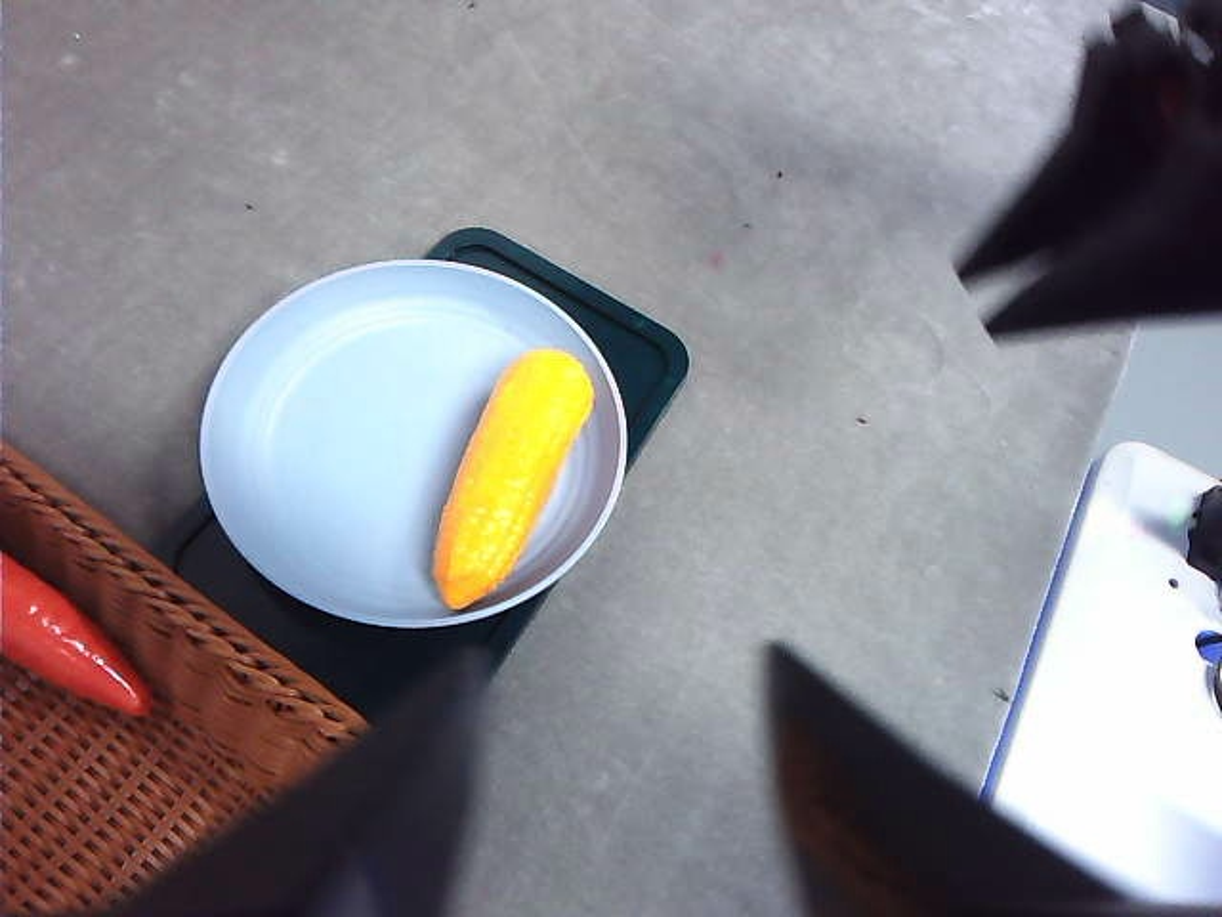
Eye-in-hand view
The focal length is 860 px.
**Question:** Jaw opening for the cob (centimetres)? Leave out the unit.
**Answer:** 4.8

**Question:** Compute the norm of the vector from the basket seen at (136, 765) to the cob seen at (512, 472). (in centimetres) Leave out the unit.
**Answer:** 20.1

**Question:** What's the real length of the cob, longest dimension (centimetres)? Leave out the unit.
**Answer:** 14.5

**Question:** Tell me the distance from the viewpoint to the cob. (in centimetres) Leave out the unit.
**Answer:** 42.4

